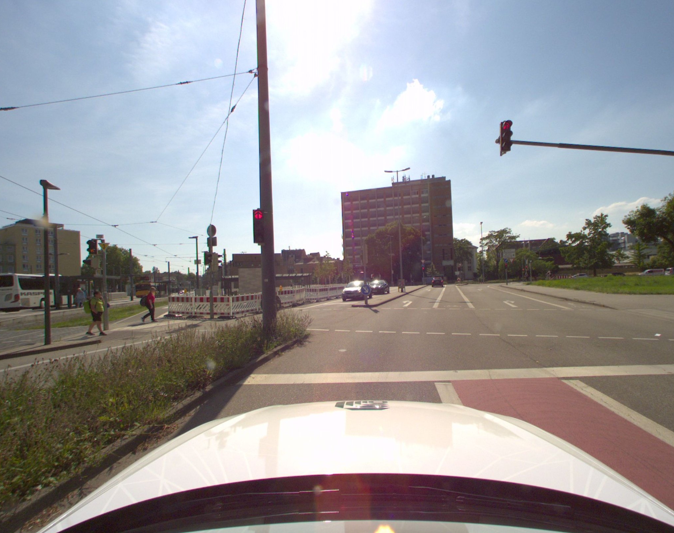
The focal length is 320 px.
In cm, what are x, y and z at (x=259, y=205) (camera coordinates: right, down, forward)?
(-187, -148, 810)

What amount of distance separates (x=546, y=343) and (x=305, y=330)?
5990mm

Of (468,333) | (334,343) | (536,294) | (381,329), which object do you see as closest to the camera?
(334,343)

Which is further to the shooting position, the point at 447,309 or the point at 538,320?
the point at 447,309

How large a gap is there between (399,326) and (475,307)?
7.18m

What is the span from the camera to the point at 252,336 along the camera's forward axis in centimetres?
655

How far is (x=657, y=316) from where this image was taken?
10599 mm

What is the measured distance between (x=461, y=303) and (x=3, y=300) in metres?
34.5

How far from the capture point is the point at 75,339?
1087cm

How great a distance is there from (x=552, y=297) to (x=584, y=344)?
16874 mm

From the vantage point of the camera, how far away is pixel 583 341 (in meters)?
6.92

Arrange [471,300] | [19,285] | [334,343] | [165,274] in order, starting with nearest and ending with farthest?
1. [334,343]
2. [471,300]
3. [19,285]
4. [165,274]

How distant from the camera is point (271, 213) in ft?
27.1

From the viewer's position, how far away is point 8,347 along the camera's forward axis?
10.3 meters

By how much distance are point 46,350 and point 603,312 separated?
61.9ft

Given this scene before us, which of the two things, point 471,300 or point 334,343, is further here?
point 471,300

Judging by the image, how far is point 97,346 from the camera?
935 cm

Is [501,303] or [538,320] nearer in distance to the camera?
[538,320]

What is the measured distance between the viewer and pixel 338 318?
12906mm

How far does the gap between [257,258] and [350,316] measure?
171ft

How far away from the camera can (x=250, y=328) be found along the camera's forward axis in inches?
286

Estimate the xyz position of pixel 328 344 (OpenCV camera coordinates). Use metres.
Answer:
(-0.19, 1.83, 7.56)

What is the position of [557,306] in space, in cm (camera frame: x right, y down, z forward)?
(1086, 193, 1499)
